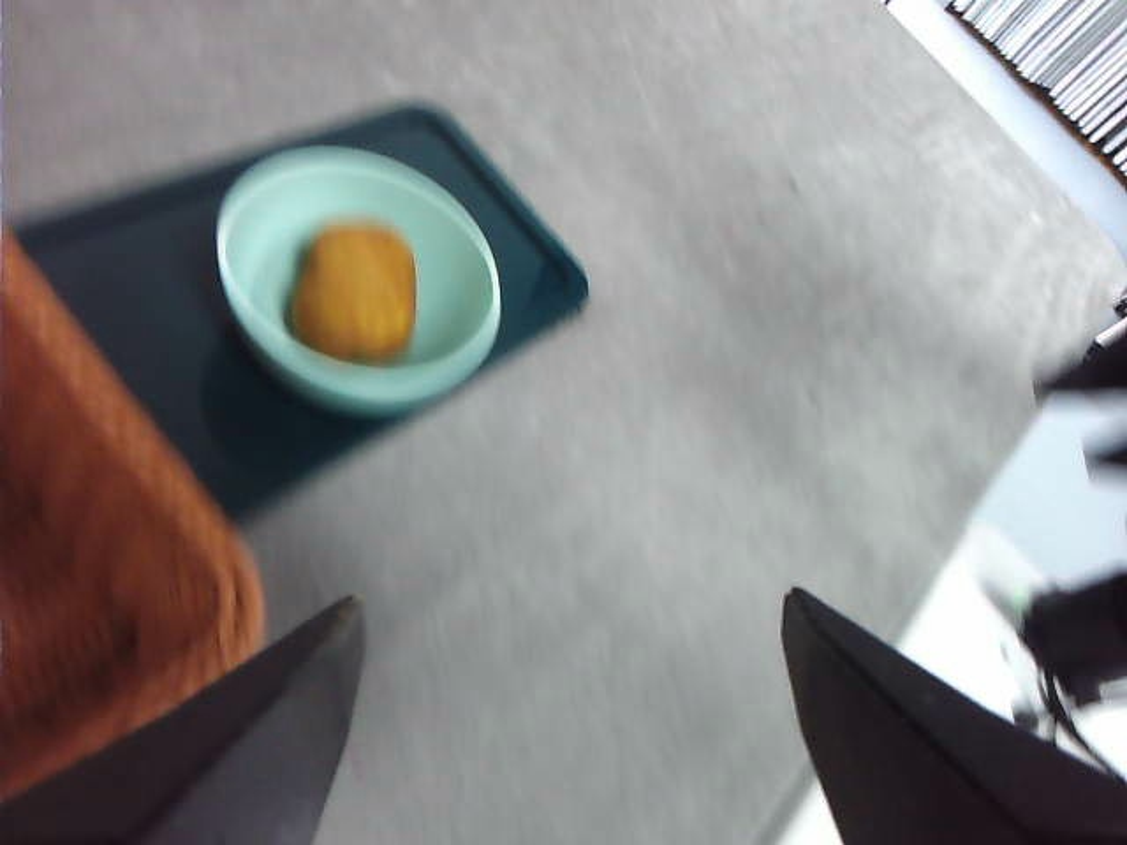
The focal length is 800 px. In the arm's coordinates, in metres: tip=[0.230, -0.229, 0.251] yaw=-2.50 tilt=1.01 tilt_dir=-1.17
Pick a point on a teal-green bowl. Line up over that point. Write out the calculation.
Teal-green bowl: pixel (307, 189)
Where the gripper would land: (356, 835)
Error right in the picture ≈ -0.072 m
Error up in the picture ≈ 0.259 m
Picture right, in the arm's axes = (cos(yaw), sin(yaw)) = (cos(-2.50), sin(-2.50)) = (-0.801, -0.598)
Picture up, in the arm's axes = (-sin(yaw), cos(yaw)) = (0.598, -0.801)
Move = error right · picture right + error up · picture up = -0.072 · (-0.801, -0.598) + 0.259 · (0.598, -0.801) = (0.213, -0.164) m
Goal = tip + move = (0.230, -0.229) + (0.213, -0.164) = (0.443, -0.393) m
Length of the move = √(0.213² + (-0.164)²) = 0.269 m
Lined up before the move (within 0.02 m)? 0.269 ≥ 0.02, so no
